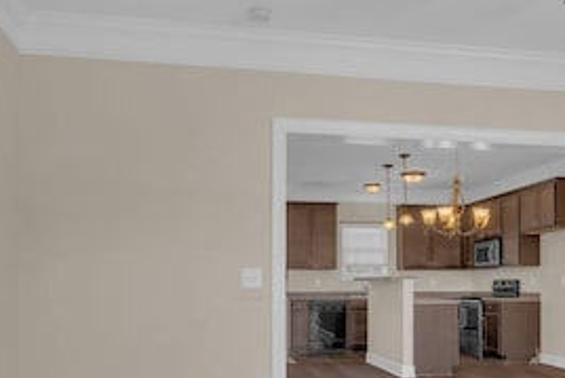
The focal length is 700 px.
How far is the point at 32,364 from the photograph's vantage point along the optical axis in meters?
4.04

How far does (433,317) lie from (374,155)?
189 cm

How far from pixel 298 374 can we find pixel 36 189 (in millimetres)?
4137

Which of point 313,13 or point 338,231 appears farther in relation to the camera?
point 338,231

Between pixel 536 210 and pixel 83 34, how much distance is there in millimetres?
5745

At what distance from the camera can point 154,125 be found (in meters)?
4.30

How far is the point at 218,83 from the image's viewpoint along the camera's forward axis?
4.38 m

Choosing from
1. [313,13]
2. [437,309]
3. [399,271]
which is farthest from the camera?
[399,271]

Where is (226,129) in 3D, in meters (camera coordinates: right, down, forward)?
(-0.31, -0.33, 4.34)

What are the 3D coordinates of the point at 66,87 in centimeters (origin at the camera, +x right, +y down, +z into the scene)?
(-118, -54, 428)

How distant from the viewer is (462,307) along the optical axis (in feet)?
30.2

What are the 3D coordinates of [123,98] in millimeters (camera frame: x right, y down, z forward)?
(-884, -497, 4309)

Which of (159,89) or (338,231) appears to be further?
(338,231)

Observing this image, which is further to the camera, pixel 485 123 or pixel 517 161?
pixel 517 161

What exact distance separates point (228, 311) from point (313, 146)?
3245 millimetres

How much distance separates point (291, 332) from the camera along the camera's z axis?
9562 millimetres

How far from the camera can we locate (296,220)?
10145 millimetres

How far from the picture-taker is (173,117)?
14.2ft

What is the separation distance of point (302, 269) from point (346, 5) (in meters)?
6.72

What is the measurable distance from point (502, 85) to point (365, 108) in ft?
3.04

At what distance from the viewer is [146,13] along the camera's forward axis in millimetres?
4144

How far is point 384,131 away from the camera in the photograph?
4.42 meters

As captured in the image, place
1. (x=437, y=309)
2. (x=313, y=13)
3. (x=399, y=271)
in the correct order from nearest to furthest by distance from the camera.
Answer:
(x=313, y=13) < (x=437, y=309) < (x=399, y=271)
